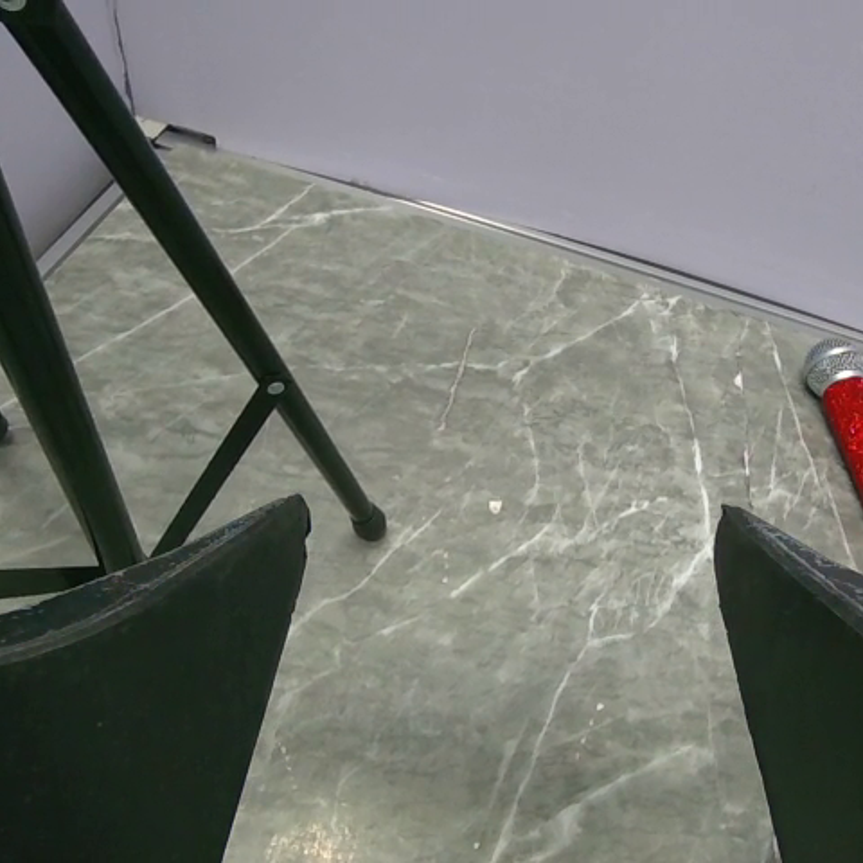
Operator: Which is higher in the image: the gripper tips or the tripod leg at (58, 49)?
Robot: the tripod leg at (58, 49)
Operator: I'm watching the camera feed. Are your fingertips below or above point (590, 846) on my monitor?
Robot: above
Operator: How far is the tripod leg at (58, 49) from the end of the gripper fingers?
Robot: 14.7 cm
